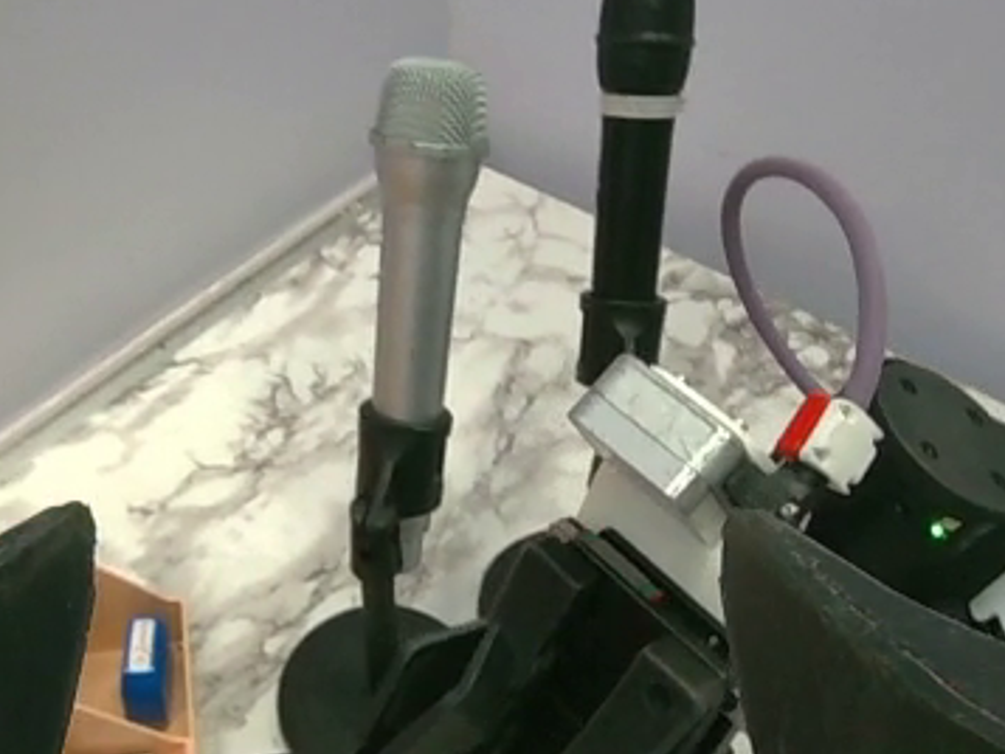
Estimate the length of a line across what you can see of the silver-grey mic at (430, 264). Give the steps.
True size ~ 15.6 cm
Edges: (430, 60), (430, 423)
Size in the image = 423 - 60 = 363 px
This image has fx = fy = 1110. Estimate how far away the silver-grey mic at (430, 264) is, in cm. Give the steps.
Depth = focal length * true size / size in the image = 1110 * 15.6 / 363 = 47.7 cm
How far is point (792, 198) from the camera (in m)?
0.860
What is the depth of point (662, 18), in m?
0.491
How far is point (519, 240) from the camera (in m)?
0.905
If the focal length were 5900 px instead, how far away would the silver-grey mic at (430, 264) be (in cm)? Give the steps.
Depth = focal length * true size / size in the image = 5900 * 15.6 / 363 = 253.6 cm
